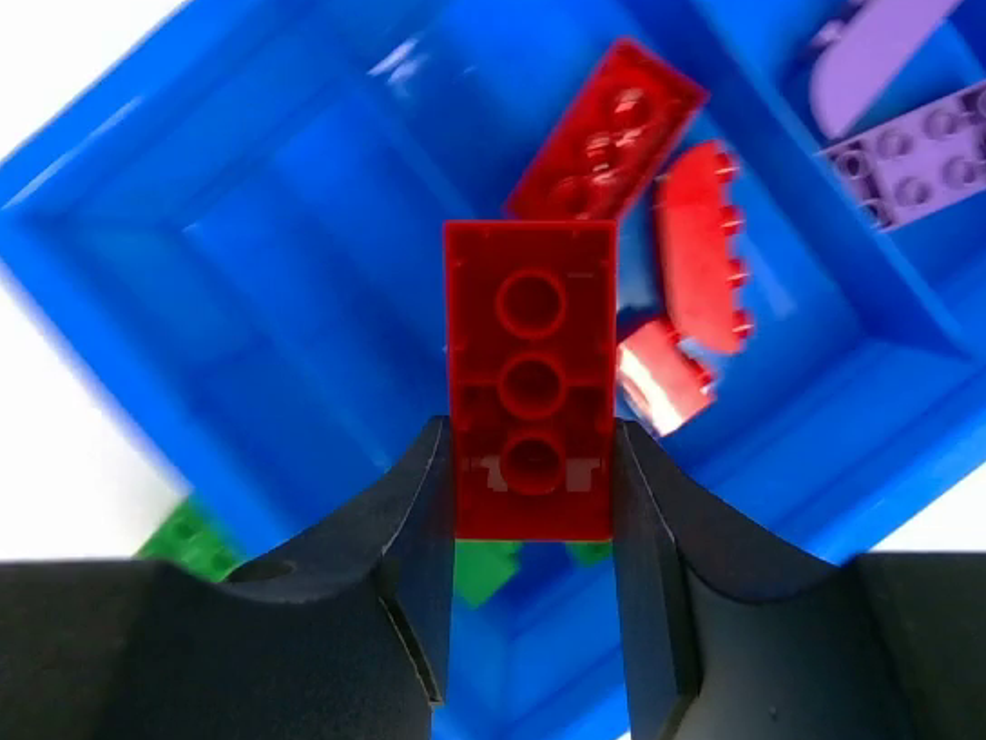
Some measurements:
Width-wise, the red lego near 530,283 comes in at 3.0 centimetres.
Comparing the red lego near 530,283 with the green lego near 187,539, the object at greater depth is the green lego.
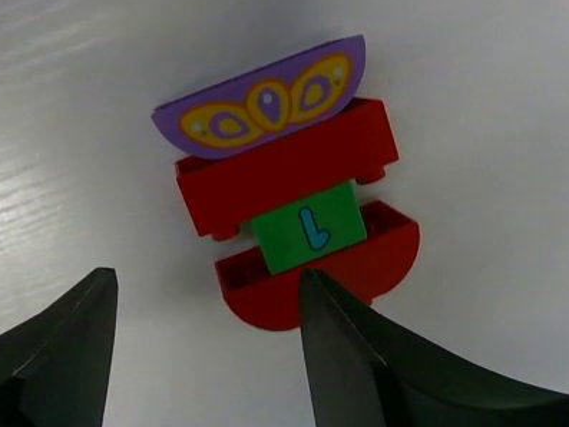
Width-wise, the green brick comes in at 1.8 centimetres.
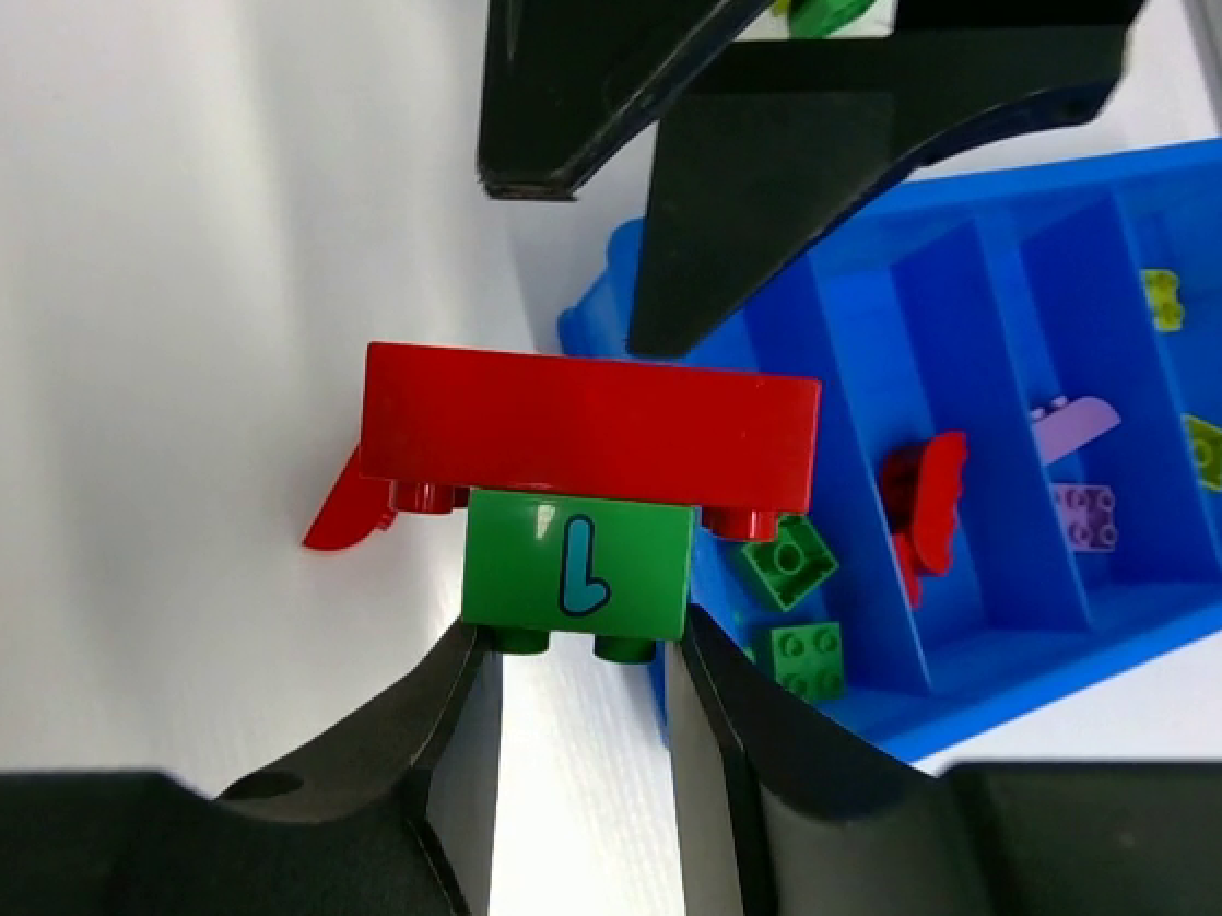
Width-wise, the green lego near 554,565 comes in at 1.9 centimetres.
